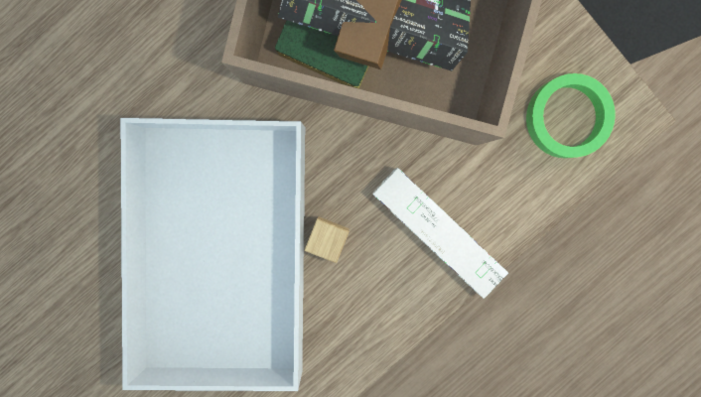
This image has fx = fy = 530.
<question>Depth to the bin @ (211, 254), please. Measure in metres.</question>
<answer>~0.670 metres</answer>
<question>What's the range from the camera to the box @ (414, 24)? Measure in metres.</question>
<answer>~0.565 metres</answer>
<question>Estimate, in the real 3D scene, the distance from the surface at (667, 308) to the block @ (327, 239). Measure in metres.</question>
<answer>~1.101 metres</answer>
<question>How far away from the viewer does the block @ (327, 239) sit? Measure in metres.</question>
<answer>~0.633 metres</answer>
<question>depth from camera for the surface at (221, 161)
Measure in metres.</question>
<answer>~0.667 metres</answer>
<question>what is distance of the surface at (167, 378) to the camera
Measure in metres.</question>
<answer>~0.638 metres</answer>
